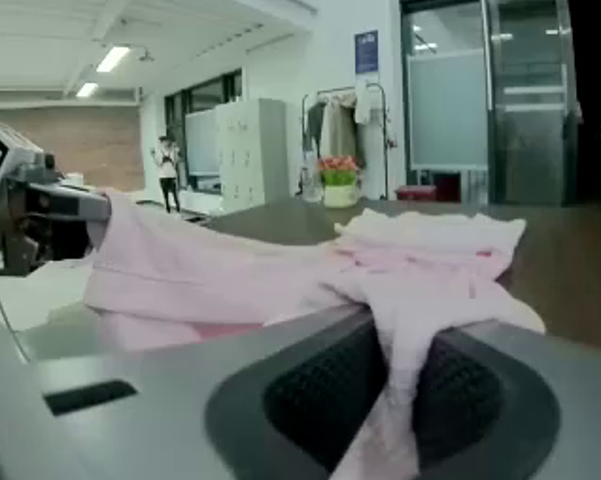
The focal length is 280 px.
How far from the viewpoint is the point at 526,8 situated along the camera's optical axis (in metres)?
1.483

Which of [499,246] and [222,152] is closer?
[499,246]

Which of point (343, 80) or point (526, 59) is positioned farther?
point (343, 80)

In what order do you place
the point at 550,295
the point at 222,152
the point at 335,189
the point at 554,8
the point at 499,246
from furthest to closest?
1. the point at 222,152
2. the point at 554,8
3. the point at 335,189
4. the point at 499,246
5. the point at 550,295

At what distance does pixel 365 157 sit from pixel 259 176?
1.342 m

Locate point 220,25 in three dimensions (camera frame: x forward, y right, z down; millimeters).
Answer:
(3239, -1263, -2743)

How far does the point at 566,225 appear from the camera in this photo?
528mm

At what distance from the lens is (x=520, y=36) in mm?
1640

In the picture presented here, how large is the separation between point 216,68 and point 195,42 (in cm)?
61.2

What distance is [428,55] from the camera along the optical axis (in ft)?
7.732

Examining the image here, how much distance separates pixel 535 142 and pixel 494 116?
48.4 centimetres

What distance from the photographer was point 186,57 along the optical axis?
448.4 centimetres

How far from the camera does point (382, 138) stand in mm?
2677

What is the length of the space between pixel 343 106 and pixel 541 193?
6.973 ft

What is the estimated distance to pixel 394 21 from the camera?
226.1 centimetres

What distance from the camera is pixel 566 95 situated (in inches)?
60.92

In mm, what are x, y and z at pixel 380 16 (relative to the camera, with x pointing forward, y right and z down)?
(2245, 698, -2261)

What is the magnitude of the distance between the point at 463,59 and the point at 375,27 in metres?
1.006

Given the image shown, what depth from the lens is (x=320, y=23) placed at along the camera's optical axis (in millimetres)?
2756

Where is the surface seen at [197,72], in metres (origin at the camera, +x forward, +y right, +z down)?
(4.722, -2.038, -2.880)

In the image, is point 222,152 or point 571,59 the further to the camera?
point 222,152

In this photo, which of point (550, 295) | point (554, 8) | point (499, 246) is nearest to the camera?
point (550, 295)

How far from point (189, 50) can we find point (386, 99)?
3.578 metres
